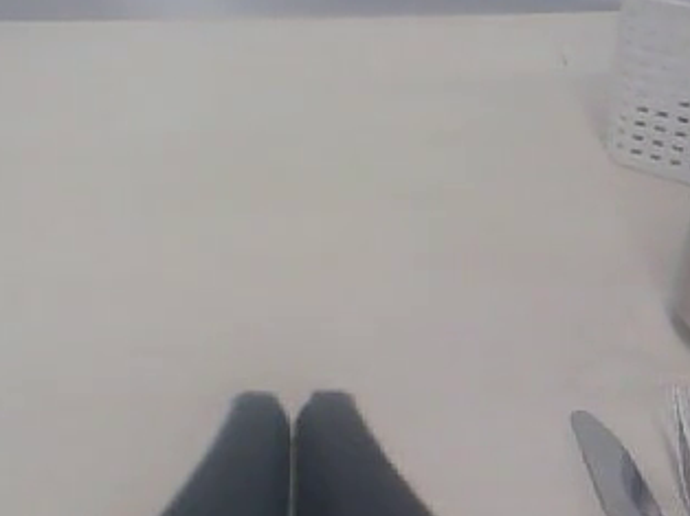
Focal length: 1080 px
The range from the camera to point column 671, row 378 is 16in.
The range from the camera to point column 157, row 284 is 18in.
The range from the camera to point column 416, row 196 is 20in.
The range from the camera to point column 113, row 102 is 23in.
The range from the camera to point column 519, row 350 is 17in.
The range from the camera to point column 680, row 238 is 19in.
